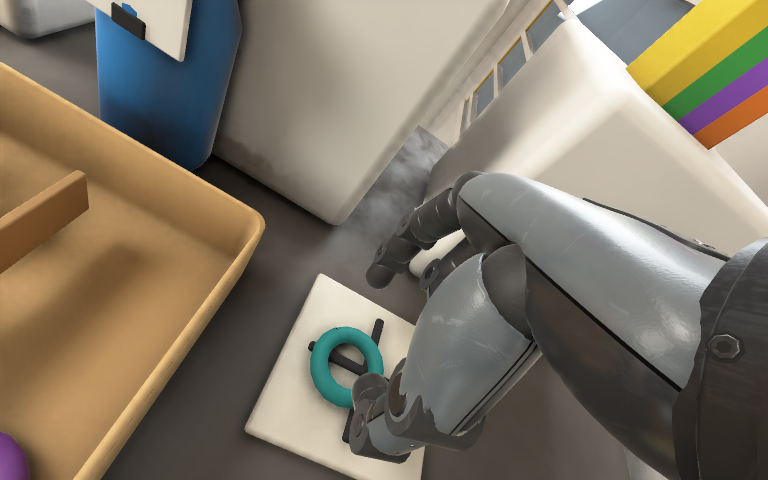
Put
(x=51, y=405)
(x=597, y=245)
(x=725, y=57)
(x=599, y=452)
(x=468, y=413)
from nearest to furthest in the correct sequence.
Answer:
(x=597, y=245) → (x=468, y=413) → (x=51, y=405) → (x=725, y=57) → (x=599, y=452)

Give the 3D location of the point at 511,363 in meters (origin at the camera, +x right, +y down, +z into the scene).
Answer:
(0.031, 0.030, 0.084)

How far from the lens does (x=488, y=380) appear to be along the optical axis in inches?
3.39

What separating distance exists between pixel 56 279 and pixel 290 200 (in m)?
0.136

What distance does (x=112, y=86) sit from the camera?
171 mm

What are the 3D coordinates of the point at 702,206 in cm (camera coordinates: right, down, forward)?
(16.9, -1.8, 18.5)

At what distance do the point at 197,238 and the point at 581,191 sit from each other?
8.56 inches

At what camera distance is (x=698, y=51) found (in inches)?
7.46

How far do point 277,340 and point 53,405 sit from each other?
9.2 centimetres

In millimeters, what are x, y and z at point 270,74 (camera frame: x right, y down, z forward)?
(-62, -90, 190)

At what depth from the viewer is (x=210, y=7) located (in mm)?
153

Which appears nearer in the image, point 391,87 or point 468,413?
point 468,413

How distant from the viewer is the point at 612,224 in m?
0.072

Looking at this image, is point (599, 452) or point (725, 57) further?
point (599, 452)

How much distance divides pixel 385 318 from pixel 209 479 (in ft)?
0.415

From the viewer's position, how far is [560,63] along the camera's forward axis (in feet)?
0.746

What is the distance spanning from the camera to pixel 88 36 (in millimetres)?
244

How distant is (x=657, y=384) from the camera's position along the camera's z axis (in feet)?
0.169

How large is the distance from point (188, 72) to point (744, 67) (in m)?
0.290

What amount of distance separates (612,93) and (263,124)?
7.34 inches

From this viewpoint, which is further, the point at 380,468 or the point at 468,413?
the point at 380,468

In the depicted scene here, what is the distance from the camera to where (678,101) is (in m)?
0.207

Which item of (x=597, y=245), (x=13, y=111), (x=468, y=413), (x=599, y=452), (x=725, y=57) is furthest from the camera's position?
(x=599, y=452)
